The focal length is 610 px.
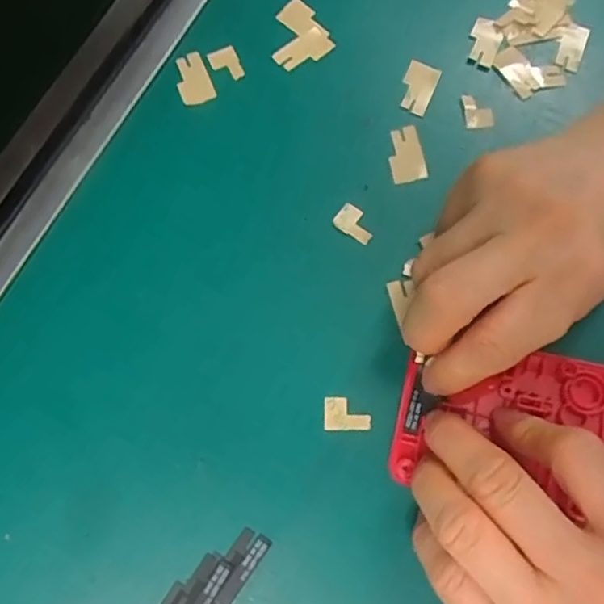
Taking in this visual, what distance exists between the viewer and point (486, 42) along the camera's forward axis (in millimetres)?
296

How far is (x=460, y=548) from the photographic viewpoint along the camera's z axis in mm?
185

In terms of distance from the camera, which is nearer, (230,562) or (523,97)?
(230,562)

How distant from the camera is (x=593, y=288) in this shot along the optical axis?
19.5 centimetres

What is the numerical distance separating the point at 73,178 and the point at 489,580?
22.9 cm

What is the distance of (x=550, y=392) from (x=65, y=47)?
41.3 centimetres

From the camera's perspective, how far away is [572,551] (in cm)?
18.0

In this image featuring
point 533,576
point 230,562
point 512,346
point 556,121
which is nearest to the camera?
point 533,576

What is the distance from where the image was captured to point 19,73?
0.462 metres

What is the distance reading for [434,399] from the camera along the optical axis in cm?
24.0

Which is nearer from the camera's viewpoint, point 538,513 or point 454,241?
point 538,513

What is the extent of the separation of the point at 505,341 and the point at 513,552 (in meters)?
0.066

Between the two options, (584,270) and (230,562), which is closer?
(584,270)

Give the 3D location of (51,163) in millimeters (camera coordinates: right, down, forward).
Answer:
(-113, -63, 275)

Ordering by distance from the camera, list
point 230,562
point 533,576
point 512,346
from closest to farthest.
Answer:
1. point 533,576
2. point 512,346
3. point 230,562

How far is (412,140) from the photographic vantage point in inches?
11.06

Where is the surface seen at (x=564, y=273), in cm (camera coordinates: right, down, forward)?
(8.4, -0.9, 19.5)

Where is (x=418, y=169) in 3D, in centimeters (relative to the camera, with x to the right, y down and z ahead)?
(5.3, -6.0, 27.5)

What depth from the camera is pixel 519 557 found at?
0.602 feet

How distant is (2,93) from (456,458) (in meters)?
0.442

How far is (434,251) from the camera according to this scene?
218 millimetres

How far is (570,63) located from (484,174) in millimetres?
123
